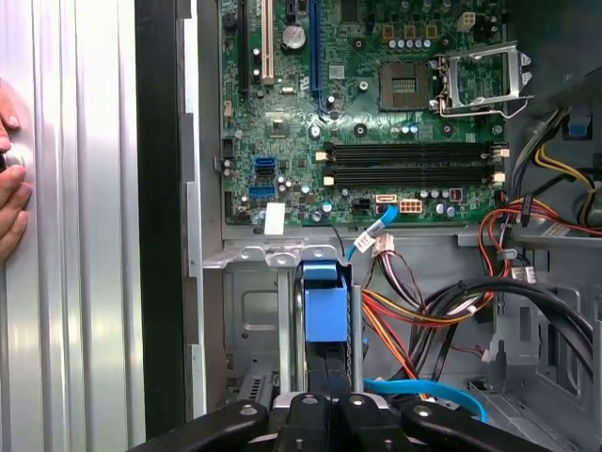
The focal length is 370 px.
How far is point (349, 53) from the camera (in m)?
0.323
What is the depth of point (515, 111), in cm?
30.5
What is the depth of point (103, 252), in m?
0.345
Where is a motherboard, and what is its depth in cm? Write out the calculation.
Pixel: (343, 126)
Edges: (221, 113), (489, 113)
Size in pixels = 489 - 221 = 268 px
Real size ≈ 22.6 cm
Depth = focal length · real size / size in pixels = 370 · 22.6 / 268 = 31.2 cm
